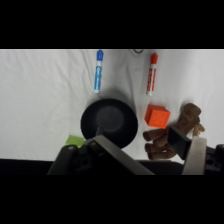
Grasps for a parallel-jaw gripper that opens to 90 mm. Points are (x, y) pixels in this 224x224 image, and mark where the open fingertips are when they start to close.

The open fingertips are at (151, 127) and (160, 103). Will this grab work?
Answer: Yes

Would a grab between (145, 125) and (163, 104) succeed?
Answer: Yes

